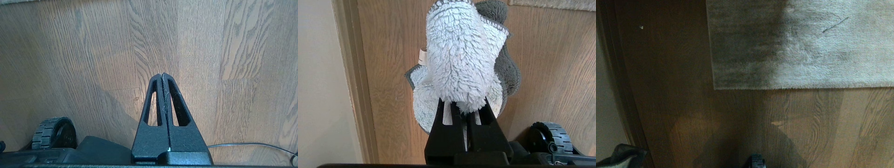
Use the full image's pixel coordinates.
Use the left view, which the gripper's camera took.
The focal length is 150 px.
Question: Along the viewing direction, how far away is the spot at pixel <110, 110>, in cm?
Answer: approximately 50.7 cm

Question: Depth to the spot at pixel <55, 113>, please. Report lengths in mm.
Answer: approximately 516 mm

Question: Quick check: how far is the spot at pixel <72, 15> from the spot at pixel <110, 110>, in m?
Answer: approximately 0.301 m

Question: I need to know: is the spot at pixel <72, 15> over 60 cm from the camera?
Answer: nope

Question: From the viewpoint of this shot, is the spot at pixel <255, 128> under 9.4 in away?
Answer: nope

